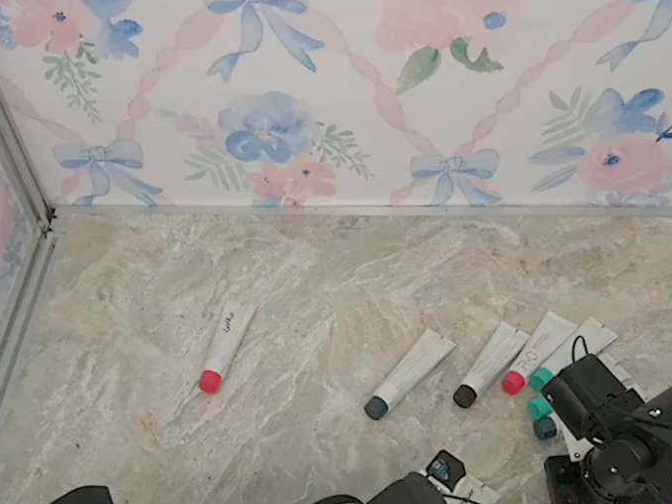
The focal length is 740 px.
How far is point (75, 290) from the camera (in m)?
1.135
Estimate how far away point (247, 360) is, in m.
1.049
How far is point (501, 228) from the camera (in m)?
1.213
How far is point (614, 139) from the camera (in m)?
1.153
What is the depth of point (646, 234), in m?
1.210
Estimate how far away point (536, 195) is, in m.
1.251
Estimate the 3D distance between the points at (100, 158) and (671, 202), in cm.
94.9
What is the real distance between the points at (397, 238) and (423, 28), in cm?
33.4
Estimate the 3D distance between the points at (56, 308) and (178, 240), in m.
0.213
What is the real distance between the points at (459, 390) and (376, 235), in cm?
32.3
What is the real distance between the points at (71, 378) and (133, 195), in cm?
35.7
